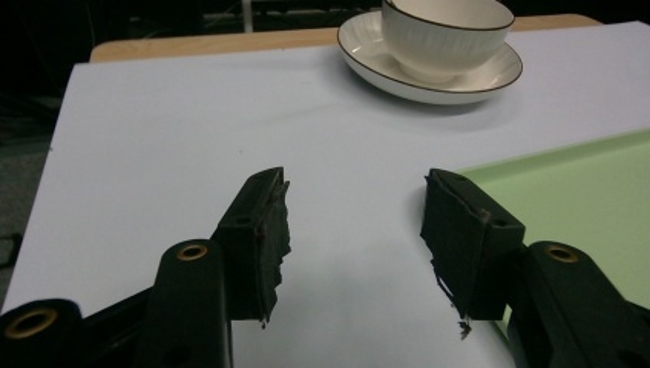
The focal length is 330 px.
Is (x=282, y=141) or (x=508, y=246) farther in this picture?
(x=282, y=141)

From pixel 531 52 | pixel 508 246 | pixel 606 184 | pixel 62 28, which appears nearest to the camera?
pixel 508 246

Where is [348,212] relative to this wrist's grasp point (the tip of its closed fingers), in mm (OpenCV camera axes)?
(6, 11, 102)

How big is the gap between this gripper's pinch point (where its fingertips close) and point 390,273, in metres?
0.089

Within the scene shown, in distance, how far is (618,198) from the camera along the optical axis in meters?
0.240

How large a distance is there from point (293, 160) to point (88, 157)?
0.144 metres

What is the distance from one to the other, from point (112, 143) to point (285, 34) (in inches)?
11.07

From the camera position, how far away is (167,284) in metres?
0.061

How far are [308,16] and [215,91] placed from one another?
1.940 meters

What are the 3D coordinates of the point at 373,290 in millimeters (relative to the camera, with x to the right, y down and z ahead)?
(26, 57, 178)

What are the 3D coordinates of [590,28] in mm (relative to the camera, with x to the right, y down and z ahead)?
(398, -234, 495)

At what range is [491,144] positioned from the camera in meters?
0.276

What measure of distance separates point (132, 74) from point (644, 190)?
1.445 ft

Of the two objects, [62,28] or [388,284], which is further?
[62,28]

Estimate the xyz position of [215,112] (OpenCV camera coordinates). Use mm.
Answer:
(-92, -60, 279)

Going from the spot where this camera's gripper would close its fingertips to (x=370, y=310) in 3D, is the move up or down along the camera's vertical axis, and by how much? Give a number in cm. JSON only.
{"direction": "down", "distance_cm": 5.7}

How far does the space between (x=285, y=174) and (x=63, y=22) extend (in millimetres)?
1286

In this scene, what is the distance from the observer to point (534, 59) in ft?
1.323

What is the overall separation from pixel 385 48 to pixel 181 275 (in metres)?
0.354

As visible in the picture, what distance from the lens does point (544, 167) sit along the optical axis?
255 millimetres

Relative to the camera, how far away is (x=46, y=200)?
0.204m

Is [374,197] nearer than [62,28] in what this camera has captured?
Yes

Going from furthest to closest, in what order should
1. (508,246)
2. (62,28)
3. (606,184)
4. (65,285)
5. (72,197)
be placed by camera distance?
(62,28) > (606,184) > (72,197) > (65,285) > (508,246)

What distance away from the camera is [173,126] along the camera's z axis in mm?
262

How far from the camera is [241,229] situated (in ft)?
0.237

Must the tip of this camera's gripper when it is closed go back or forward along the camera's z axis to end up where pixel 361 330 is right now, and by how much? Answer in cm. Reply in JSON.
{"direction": "forward", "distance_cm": 5.0}

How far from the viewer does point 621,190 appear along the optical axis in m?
0.247
